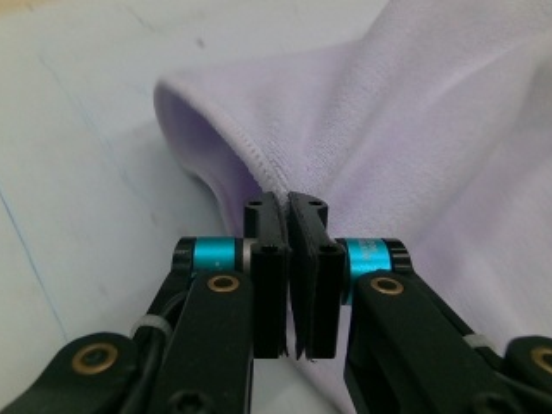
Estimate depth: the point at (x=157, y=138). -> It's roughly 0.198 m from the lens.
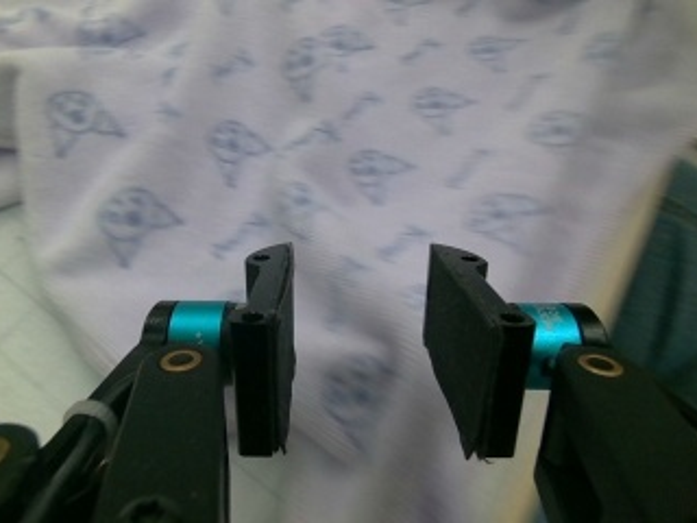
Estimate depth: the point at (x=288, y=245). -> It's roughly 0.124 m from the lens.
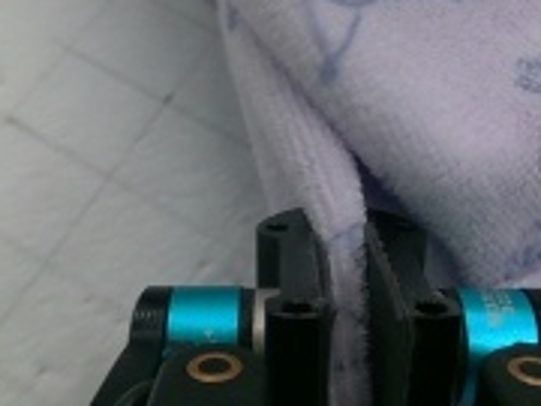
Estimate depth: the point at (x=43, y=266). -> It's roughly 0.115 m from the lens.
